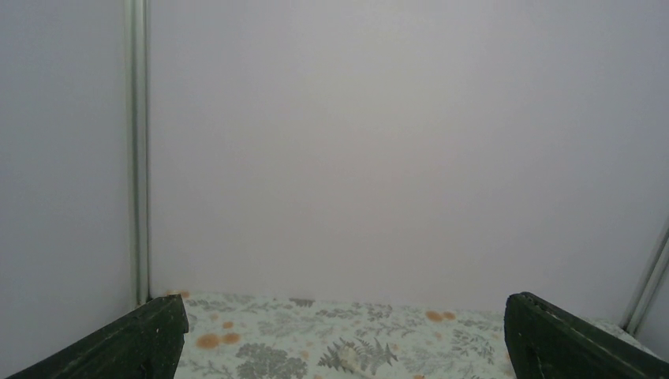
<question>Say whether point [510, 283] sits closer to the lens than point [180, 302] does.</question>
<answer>no</answer>
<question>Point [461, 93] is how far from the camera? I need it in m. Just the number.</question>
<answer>0.677</answer>
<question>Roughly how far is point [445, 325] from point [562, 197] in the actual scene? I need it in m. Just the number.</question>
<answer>0.393</answer>
